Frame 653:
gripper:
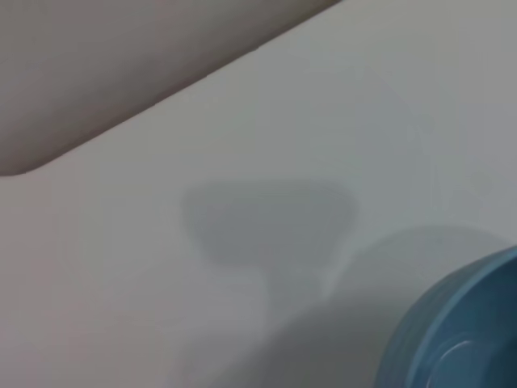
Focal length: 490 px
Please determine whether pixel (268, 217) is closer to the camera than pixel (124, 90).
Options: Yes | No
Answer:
Yes
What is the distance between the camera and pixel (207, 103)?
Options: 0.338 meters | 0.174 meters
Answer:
0.338 meters
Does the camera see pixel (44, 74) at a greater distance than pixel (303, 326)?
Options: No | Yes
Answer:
Yes
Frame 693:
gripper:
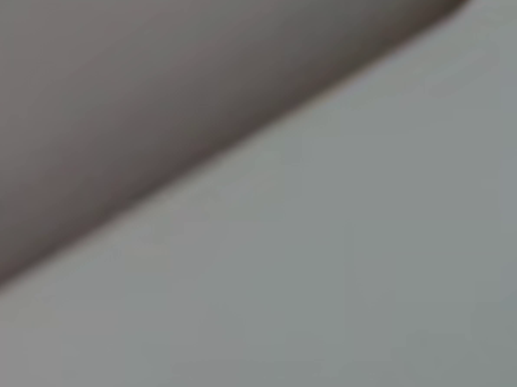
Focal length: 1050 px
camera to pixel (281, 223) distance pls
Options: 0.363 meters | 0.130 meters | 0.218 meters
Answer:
0.363 meters
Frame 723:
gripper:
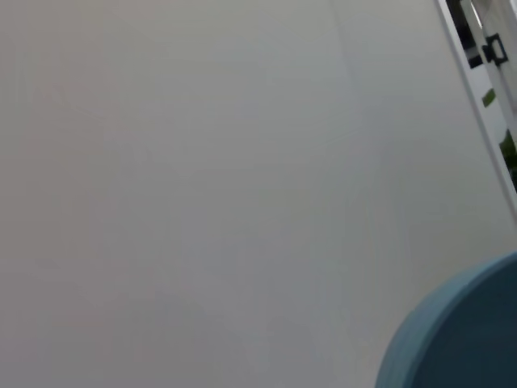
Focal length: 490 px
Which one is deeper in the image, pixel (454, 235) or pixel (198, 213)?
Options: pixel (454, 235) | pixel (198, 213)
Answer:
pixel (454, 235)
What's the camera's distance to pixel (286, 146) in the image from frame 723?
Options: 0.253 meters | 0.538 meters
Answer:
0.538 meters
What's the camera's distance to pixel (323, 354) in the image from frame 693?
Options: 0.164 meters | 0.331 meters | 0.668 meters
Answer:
0.331 meters
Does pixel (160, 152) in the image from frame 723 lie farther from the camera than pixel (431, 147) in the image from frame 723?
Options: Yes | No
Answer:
No
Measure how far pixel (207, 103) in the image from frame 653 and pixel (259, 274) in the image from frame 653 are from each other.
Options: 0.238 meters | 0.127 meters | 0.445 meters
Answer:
0.127 meters
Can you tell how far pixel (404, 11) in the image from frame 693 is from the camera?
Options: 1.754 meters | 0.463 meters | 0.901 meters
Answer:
0.463 meters
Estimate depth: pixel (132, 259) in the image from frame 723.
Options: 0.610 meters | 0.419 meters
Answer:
0.419 meters
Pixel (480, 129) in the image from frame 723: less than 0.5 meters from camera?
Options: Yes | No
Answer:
No
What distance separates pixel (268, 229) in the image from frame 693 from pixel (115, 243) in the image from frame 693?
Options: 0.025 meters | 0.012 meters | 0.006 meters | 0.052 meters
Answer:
0.052 meters
